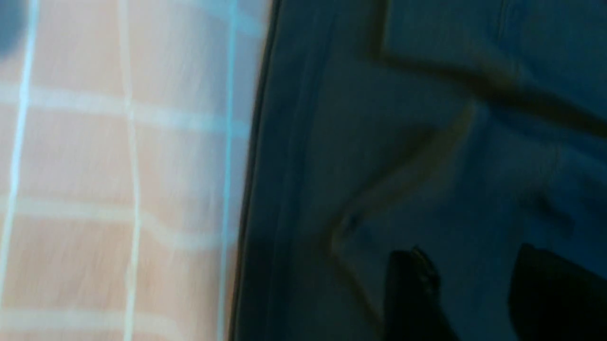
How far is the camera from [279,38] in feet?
0.594

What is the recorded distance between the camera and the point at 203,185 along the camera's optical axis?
175 millimetres

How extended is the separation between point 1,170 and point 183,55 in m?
0.082

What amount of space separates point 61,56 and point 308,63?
0.318ft

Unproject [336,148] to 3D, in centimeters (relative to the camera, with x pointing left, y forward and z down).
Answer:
(-1.4, 19.1, -1.2)

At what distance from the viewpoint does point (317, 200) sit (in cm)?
18.8

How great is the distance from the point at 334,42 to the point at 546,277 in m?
0.128

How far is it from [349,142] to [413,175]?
0.105 ft

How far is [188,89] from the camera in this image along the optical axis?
17.2 cm

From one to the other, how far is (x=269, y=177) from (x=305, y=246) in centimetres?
3.4

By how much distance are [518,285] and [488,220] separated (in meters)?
0.081

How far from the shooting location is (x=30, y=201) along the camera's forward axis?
0.165 metres

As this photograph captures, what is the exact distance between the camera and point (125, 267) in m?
0.170

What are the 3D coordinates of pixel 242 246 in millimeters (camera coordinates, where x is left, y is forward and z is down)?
(26, 180, 30)

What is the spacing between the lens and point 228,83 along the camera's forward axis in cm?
17.6

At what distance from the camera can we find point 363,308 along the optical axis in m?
0.186

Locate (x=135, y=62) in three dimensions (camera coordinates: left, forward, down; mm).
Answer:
(67, 169, -45)

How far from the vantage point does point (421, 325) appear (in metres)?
0.085
